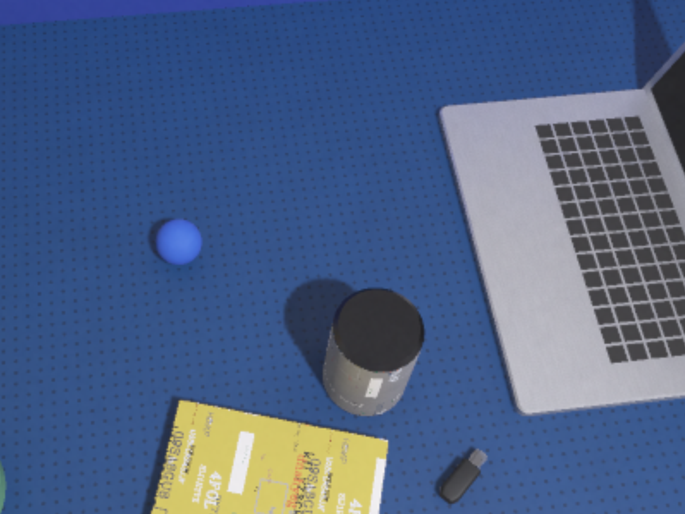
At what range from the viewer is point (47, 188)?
3.129 feet

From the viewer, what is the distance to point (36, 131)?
0.98 meters

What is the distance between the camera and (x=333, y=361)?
0.82 metres

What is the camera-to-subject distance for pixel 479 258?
0.95 m

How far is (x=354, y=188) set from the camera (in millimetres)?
988

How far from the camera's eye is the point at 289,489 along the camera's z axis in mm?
812

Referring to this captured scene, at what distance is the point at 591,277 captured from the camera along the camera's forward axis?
37.36 inches

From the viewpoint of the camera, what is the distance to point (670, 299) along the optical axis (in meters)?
0.95
